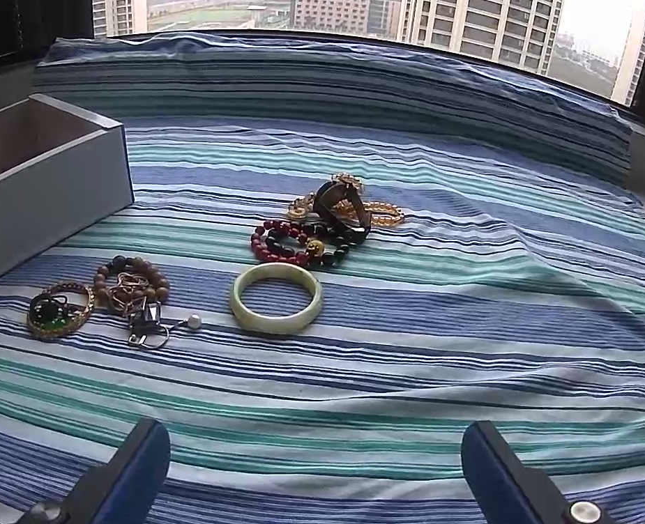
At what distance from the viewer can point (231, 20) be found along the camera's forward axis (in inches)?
30.63

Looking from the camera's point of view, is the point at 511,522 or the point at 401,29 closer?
the point at 511,522

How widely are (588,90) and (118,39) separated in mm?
1019

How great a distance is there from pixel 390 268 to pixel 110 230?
29.4 cm

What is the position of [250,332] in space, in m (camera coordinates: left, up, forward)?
(0.056, -0.054, 0.325)

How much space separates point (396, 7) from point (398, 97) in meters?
0.241

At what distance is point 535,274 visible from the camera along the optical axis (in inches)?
15.59

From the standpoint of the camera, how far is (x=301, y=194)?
0.500 metres

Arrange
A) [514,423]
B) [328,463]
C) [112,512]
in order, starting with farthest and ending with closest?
[514,423], [328,463], [112,512]

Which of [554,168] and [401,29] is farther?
[401,29]

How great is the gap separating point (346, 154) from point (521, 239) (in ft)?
0.900

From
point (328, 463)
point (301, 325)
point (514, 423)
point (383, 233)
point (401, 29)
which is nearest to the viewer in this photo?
point (328, 463)

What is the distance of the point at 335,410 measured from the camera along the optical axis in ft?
0.895

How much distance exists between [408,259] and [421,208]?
0.352 feet

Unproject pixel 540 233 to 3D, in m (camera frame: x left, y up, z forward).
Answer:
(-0.270, 0.040, 0.483)

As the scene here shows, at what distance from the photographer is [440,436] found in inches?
10.35

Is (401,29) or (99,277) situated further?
(401,29)

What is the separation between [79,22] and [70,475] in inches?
36.49

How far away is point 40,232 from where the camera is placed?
371 millimetres

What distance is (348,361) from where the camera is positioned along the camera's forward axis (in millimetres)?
309

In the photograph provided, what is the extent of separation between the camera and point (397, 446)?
255 millimetres

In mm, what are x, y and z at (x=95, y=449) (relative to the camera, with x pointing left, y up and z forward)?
(147, -118, 229)

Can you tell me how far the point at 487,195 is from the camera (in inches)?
21.51
